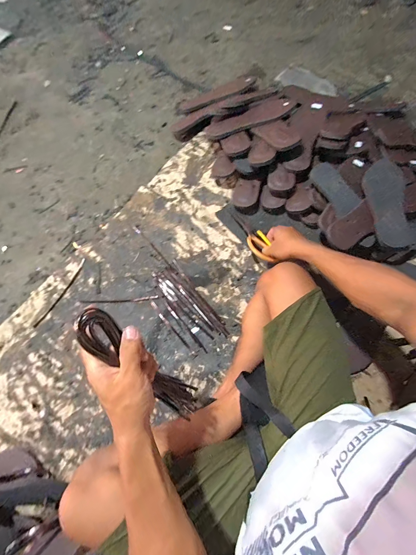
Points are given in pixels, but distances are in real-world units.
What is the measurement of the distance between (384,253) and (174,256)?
543mm

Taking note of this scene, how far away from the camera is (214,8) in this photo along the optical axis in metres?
1.07

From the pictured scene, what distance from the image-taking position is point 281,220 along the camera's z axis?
2.392ft

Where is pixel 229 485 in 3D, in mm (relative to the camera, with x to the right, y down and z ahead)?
(38, 367, 453)

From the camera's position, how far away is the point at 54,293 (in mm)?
712

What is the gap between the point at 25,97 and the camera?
940 millimetres

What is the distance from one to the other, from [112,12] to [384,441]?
5.275 feet

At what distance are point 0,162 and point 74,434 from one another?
88.4 cm

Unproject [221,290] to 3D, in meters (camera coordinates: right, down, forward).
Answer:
(0.037, 0.035, 0.703)

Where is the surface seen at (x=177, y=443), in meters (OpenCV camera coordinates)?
(-0.056, 0.302, 0.465)

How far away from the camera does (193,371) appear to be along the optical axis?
64.2 cm

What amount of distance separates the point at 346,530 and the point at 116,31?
4.990 feet

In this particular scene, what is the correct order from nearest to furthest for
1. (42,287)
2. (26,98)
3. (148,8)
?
(42,287)
(26,98)
(148,8)

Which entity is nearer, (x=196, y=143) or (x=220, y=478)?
(x=220, y=478)

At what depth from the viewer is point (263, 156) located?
2.270 ft

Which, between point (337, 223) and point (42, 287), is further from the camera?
point (42, 287)

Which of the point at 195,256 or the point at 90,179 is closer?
the point at 195,256

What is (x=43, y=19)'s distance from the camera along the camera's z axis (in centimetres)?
108.1

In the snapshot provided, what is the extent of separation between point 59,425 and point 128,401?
1.544ft

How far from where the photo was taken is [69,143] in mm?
877

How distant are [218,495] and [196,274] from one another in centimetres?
46.8

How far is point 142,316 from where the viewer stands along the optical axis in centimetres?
68.2

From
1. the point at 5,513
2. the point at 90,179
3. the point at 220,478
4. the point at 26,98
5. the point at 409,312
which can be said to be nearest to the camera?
the point at 409,312
